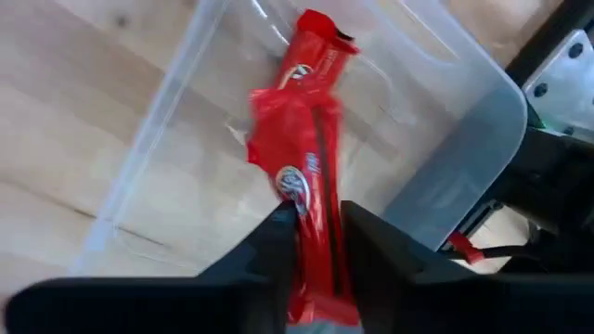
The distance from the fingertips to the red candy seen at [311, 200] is 21 mm.
